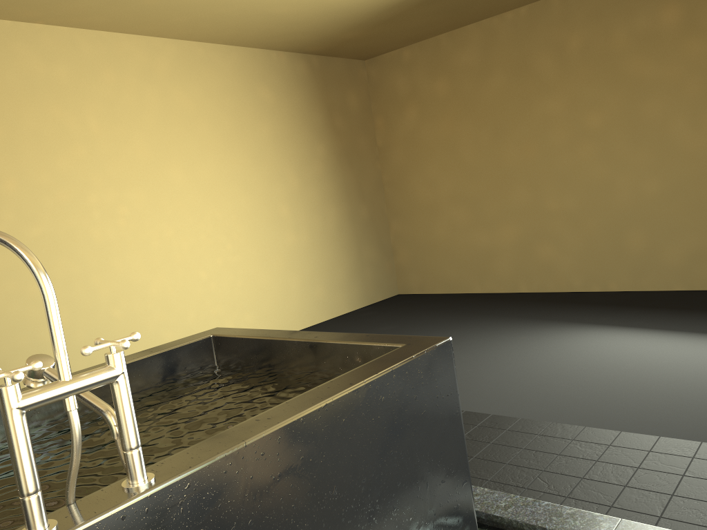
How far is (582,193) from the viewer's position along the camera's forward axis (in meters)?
5.51

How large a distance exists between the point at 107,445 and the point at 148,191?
346 centimetres

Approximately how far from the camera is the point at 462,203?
6318 mm

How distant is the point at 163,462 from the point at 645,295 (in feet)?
16.1

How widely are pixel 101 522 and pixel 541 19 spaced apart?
5.60 meters

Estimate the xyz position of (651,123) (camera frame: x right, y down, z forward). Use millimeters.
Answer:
(2456, -1093, 5048)

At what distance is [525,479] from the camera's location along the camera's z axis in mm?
2362

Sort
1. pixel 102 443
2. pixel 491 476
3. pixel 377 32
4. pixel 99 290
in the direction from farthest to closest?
pixel 377 32, pixel 99 290, pixel 491 476, pixel 102 443

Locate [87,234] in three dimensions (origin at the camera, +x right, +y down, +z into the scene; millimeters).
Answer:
(-1893, -152, 4354)

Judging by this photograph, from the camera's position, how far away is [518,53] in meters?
5.67

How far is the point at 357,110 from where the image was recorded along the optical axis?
6680 mm

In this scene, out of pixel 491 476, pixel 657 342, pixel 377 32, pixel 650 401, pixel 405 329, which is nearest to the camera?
pixel 491 476

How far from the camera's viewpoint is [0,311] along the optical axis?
3.91 m

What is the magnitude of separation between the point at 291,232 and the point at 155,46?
2000mm

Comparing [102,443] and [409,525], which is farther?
[102,443]

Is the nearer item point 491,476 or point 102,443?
point 102,443

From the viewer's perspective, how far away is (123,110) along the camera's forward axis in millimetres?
4612

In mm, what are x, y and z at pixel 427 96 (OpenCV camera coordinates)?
(766, -1662, 6380)

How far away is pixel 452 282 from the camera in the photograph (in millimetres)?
6560

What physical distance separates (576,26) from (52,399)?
5.45 meters

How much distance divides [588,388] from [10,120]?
391cm

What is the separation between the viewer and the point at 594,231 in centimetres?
550
